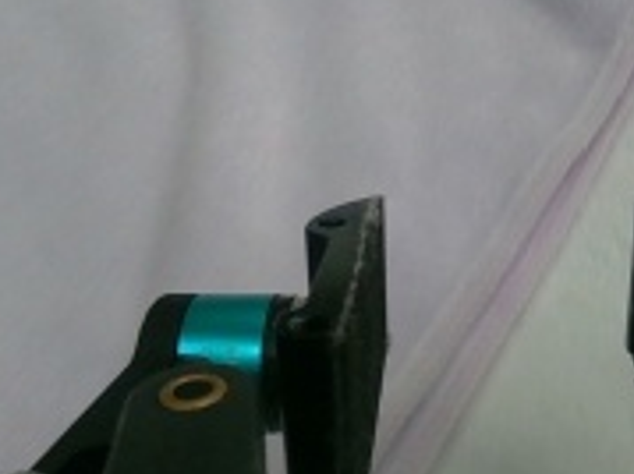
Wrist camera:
Tell me how far into the scene the spot at pixel (479, 281) sits, measured from the camera.

0.160m

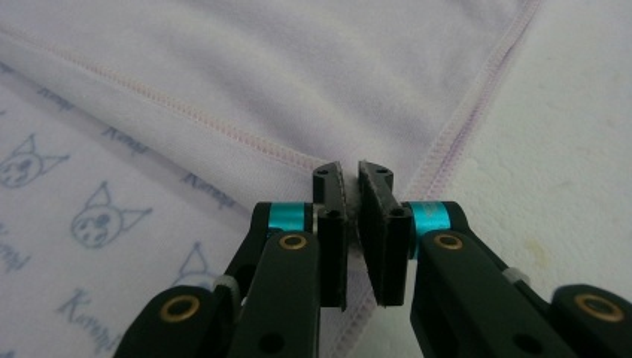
Tell me how far into the scene the spot at pixel (73, 173) sits, measured from the camera.

0.135m

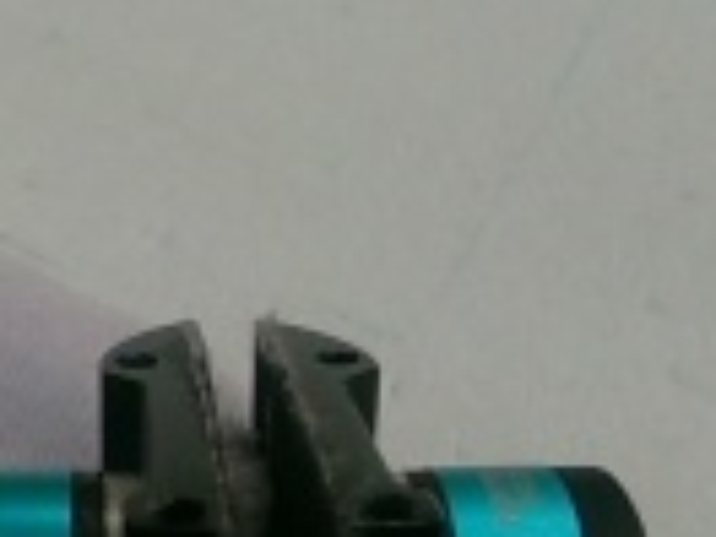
Tell me how far into the scene the spot at pixel (593, 436) sits, measured from the camera.

0.167m

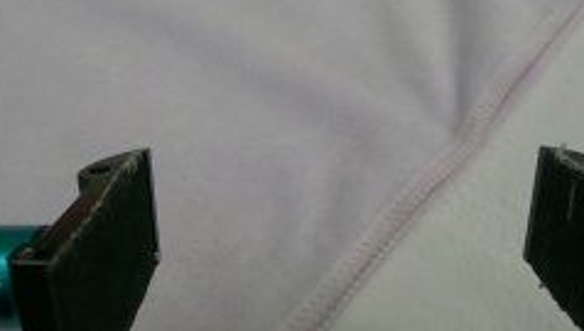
Tell me how far into the scene the spot at pixel (187, 148) sits, measured from the camera.

0.186m

